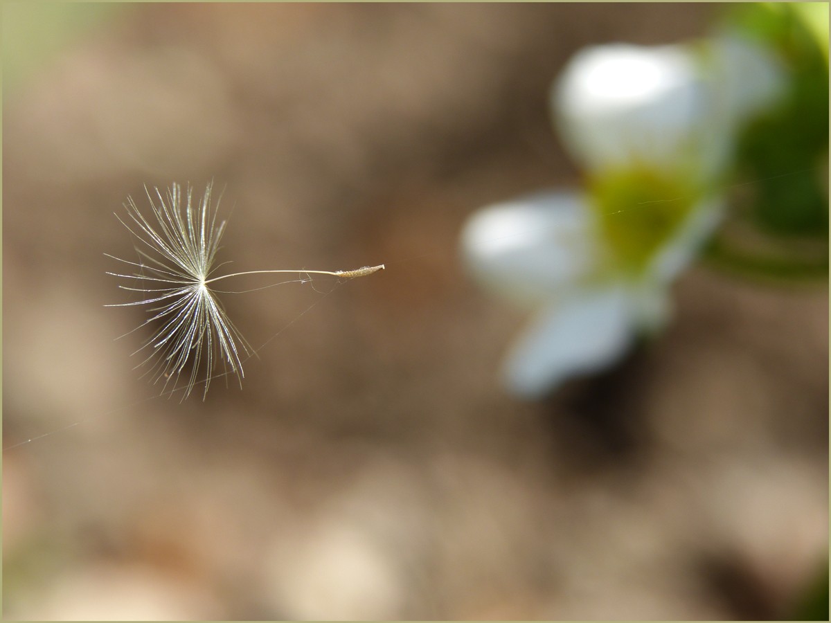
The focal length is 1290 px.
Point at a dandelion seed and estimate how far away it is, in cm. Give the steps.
Location: (187, 288)
Edges: (167, 191), (207, 393)
Apparent span = √((207 − 167)² + (393 − 191)²) = 206 px
Real span ≈ 1.0 cm
Distance from the camera = focal length × real span ÷ apparent span = 1290 × 1.0 ÷ 206 = 6.3 cm
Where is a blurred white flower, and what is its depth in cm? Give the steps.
Location: (620, 206)
Edges: (511, 387), (720, 39)
Apparent span = √((720 − 511)² + (387 − 39)²) = 406 px
Real span ≈ 2.4 cm
Distance from the camera = focal length × real span ÷ apparent span = 1290 × 2.4 ÷ 406 = 7.6 cm
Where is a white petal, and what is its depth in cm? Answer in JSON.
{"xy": [629, 104], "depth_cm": 7.4}
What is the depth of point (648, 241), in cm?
7.7
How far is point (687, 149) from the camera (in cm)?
7.3
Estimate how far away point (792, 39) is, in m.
0.068
